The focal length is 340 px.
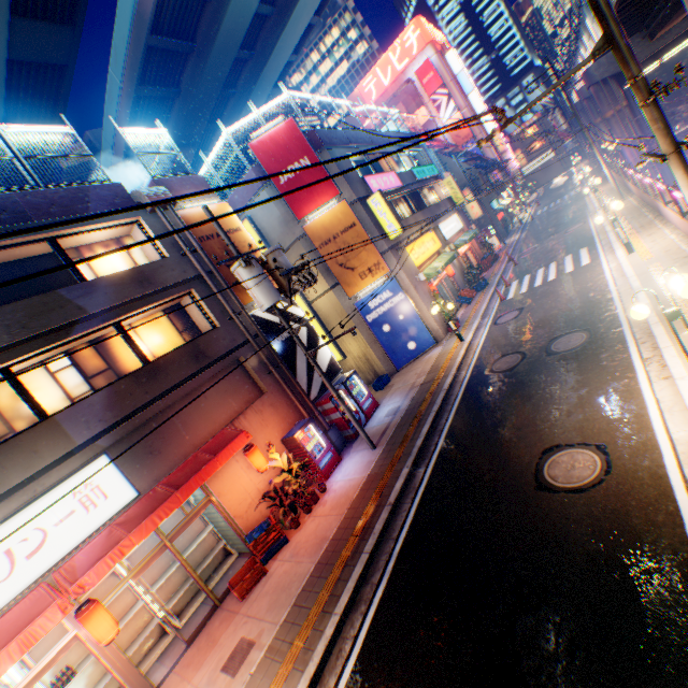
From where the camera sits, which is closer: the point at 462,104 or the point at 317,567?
the point at 317,567

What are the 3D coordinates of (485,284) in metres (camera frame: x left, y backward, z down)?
(-9.79, -23.81, -4.13)

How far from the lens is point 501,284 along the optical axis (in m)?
22.7

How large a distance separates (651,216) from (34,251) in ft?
80.9

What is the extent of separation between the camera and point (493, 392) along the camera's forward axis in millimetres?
11266

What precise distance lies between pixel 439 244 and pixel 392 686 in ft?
75.9

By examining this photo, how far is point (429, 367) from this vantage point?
16406 millimetres

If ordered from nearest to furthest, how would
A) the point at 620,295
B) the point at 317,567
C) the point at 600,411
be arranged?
the point at 600,411 → the point at 317,567 → the point at 620,295

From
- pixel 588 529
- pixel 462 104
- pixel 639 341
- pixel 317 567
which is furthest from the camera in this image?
pixel 462 104

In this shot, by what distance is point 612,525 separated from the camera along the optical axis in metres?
5.53

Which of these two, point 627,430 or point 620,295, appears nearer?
point 627,430

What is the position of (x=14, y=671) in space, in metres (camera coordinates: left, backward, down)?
(7.52, -7.85, 7.47)

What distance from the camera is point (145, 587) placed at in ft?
32.7

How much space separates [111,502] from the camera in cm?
888

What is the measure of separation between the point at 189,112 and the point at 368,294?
71.6 feet

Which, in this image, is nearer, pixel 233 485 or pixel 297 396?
pixel 233 485

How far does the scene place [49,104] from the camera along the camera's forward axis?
22641mm

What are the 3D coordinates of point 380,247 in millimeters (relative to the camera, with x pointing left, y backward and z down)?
(-1906, -18203, -5091)

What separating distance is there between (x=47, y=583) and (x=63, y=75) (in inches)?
1117

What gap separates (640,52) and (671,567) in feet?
133

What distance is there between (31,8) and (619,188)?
124ft

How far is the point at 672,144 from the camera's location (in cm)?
554

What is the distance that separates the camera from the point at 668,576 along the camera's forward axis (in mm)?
4551
